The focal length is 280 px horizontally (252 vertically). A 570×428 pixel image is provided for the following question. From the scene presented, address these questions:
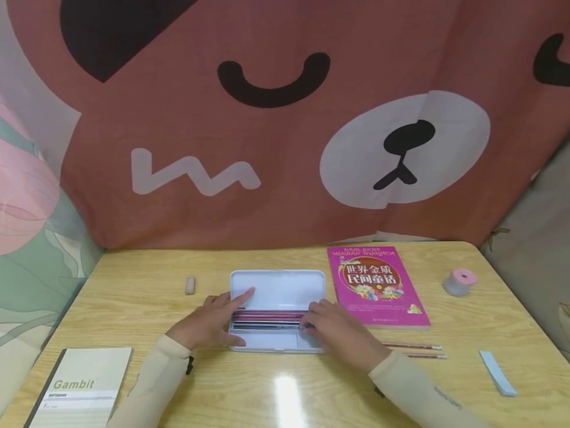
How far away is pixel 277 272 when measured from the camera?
0.608 metres

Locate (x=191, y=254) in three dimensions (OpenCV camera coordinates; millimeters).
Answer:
(-257, 123, 743)

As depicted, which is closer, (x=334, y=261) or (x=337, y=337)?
(x=337, y=337)

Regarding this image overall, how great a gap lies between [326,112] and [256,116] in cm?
12.5

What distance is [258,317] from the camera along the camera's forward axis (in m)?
0.603

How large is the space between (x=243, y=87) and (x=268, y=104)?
0.053 meters

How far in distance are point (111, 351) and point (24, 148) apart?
0.478 m

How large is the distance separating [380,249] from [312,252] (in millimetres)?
168

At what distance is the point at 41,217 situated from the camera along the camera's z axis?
20.30 inches

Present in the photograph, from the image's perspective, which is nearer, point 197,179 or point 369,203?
point 197,179

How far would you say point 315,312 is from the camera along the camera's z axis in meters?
0.544

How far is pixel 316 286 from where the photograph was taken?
612 millimetres

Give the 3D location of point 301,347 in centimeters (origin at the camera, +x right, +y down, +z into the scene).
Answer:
(3.0, 28.5, 54.8)

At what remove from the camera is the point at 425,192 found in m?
0.675

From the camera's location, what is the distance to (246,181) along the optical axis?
613mm

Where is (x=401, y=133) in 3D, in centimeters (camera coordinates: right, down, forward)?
(21.5, -16.7, 55.9)

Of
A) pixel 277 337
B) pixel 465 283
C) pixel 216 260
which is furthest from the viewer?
pixel 216 260

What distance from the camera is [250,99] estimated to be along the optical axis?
491mm

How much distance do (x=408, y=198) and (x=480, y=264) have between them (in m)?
0.260

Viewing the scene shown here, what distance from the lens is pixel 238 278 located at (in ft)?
1.972

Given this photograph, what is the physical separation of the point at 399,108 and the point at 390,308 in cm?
43.4

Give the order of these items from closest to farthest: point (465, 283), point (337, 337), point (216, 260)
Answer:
point (337, 337) → point (465, 283) → point (216, 260)

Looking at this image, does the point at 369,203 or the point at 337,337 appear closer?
the point at 337,337
